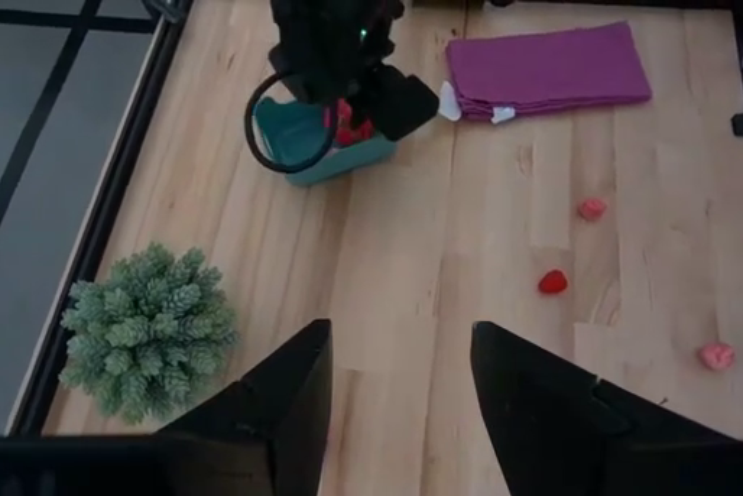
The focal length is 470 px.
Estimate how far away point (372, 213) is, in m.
0.53
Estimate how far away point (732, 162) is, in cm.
52.4
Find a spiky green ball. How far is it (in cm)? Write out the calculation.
Location: (148, 318)
Edge pixels: (62, 383), (224, 296)
Apparent size = √((224 − 62)² + (383 − 296)²) = 184 px
Real size ≈ 14.3 cm
Depth = focal length × real size ÷ apparent size = 470 × 14.3 ÷ 184 = 36.5 cm
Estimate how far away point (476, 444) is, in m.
0.44
